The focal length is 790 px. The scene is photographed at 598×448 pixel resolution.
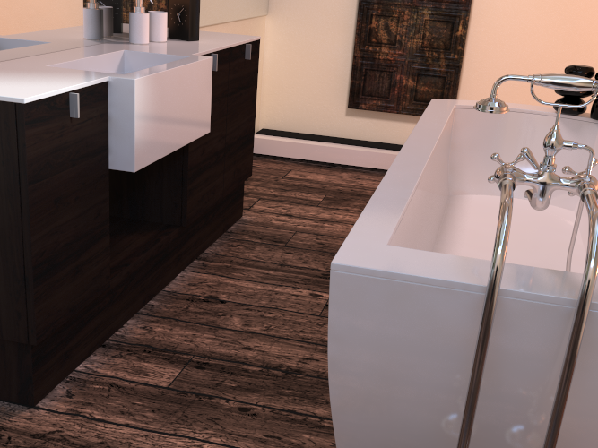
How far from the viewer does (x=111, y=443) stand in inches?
80.2

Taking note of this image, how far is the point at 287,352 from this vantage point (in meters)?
2.55

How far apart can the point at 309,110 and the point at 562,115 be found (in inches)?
79.3

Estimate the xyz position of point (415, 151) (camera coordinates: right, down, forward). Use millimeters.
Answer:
(359, -222, 2439)

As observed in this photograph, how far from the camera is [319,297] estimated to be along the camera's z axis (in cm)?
297

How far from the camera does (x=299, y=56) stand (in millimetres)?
4895

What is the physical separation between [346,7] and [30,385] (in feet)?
10.7

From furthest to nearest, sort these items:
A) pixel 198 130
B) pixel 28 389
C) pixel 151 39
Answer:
pixel 151 39 > pixel 198 130 > pixel 28 389

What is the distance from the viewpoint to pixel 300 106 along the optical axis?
500 centimetres

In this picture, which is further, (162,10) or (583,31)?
(583,31)

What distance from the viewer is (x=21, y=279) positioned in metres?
2.00

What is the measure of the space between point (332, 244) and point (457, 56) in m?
1.71

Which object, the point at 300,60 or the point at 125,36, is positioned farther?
the point at 300,60

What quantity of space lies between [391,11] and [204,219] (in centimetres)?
204

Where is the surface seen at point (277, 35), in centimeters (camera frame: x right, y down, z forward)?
(-13, -116, 488)

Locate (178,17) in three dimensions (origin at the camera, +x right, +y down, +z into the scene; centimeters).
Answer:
(-47, -82, 313)

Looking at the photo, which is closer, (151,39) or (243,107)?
(151,39)

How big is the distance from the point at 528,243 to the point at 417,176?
0.85m

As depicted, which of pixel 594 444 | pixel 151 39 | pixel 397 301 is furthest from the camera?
pixel 151 39

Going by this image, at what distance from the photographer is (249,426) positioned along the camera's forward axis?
7.05 ft

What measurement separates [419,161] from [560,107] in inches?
30.0

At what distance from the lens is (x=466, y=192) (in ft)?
11.0

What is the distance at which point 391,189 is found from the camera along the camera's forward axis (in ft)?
6.61
